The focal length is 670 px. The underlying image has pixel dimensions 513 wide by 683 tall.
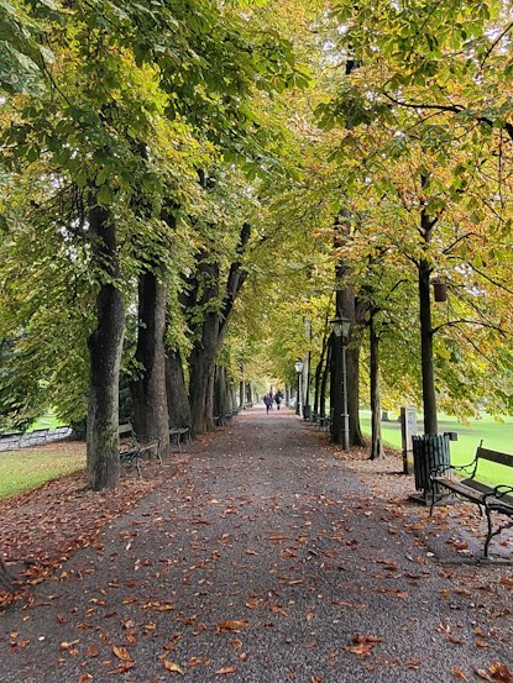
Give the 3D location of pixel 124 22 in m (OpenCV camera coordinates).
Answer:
(-1.19, -2.88, 5.67)

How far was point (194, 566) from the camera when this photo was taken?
7011 mm

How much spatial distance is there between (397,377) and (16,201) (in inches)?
467

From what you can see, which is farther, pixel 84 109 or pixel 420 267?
pixel 420 267

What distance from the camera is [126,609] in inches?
231

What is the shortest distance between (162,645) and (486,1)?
6400 millimetres

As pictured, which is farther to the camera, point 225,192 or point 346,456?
point 346,456

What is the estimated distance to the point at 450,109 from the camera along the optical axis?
619 cm

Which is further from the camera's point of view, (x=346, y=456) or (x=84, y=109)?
(x=346, y=456)

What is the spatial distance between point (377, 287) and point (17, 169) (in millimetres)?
8231

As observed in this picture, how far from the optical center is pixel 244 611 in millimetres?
5760

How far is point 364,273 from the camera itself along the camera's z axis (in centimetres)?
1343

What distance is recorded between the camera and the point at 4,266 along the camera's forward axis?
36.8 feet

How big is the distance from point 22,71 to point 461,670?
486 cm

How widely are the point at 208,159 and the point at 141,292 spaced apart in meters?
5.18

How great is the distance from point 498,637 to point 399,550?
2355 mm

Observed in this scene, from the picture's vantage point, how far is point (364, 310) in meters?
16.0

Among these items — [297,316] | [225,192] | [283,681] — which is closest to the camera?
[283,681]

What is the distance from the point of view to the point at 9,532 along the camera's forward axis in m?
8.67

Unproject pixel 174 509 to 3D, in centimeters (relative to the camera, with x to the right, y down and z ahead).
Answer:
(-114, 222, 980)

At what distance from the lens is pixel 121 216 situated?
9804 mm

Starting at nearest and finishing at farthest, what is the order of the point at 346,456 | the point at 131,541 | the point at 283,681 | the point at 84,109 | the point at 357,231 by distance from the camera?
the point at 283,681
the point at 84,109
the point at 131,541
the point at 357,231
the point at 346,456

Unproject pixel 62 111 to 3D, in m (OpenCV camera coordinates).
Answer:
(-1.89, -2.27, 6.27)
